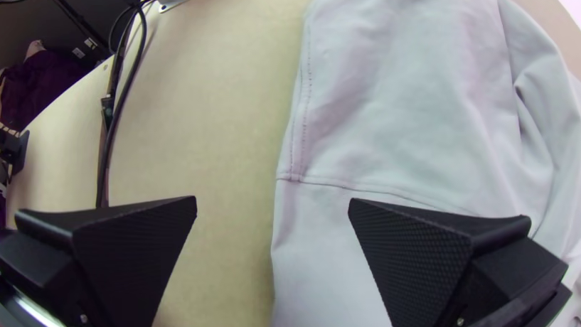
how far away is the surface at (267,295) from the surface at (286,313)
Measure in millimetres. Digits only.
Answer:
17
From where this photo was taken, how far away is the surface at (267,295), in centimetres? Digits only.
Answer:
13.6
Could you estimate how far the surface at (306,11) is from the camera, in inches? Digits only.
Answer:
7.4
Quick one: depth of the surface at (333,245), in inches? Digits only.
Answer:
5.5
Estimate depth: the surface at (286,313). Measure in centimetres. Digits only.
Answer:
13.0
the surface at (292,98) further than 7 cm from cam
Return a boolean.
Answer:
True
